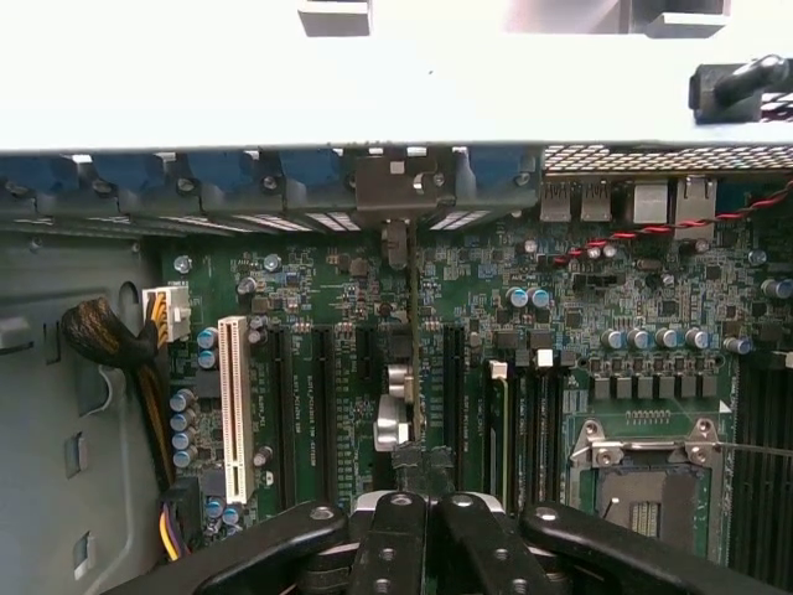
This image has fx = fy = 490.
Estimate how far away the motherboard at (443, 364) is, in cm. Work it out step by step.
Actual size ≈ 27.5 cm
Endpoints: (170, 354), (739, 376)
Apparent size = √((739 - 170)² + (376 - 354)²) = 569 px
Distance from the camera = focal length × actual size / apparent size = 490 × 27.5 / 569 = 23.7 cm
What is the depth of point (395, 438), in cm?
16.9
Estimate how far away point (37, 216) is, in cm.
12.5
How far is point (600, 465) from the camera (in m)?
0.233
